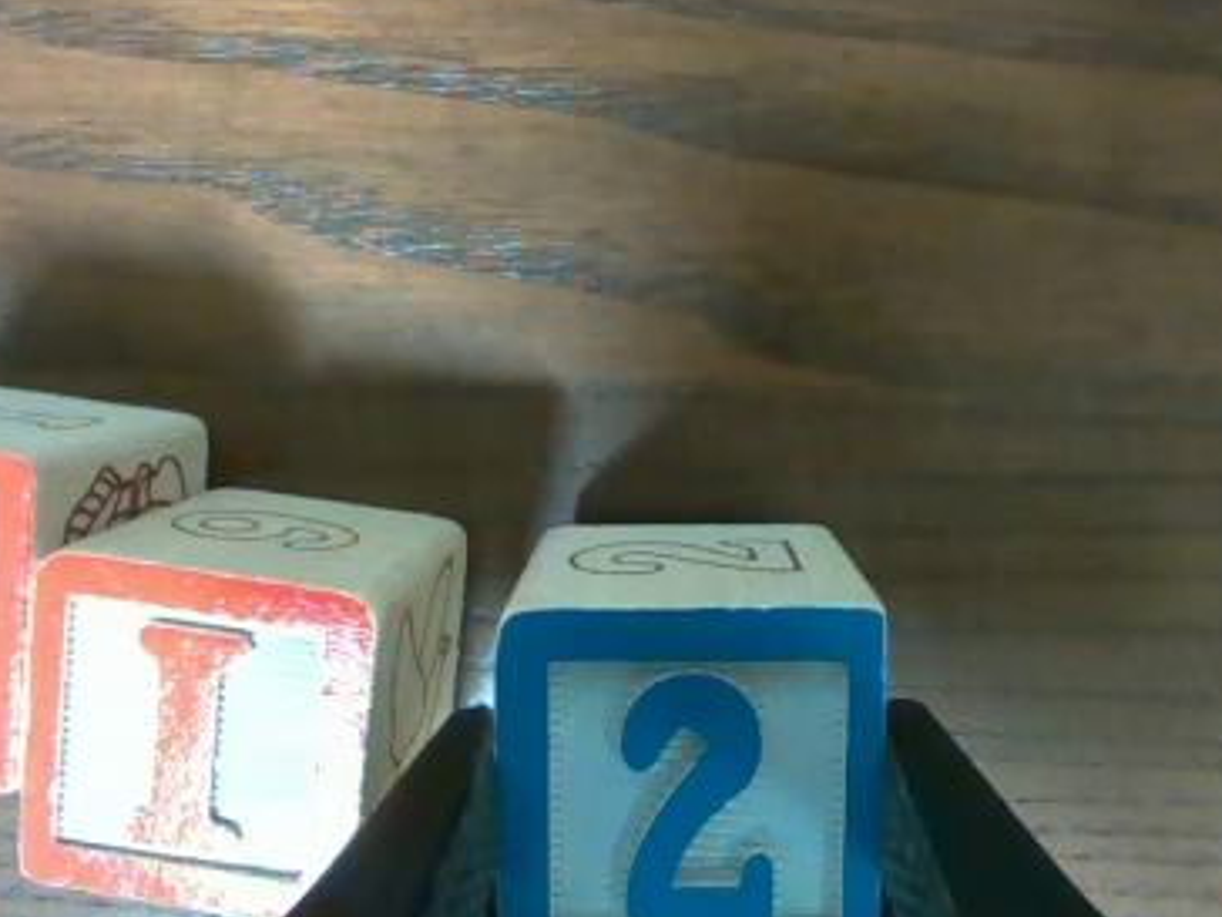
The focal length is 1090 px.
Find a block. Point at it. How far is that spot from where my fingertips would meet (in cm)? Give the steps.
Where the fingertips would meet: at (669, 795), depth ~ 9.5 cm
Block: at (693, 633), depth ~ 7.9 cm
Forward = object depth - fingertip depth = 7.9 - 9.5 = -1.6 cm
Right of the fingertips ~ 0.2 cm
Down from the fingertips ~ -1.8 cm
Total distance = sqrt(forward**2 + right**2 + down**2) = sqrt((-1.6)**2 + 0.2**2 + (-1.8)**2) = 2.4 cm
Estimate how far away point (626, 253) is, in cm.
11.4
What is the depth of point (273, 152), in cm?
11.6
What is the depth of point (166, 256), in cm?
11.8
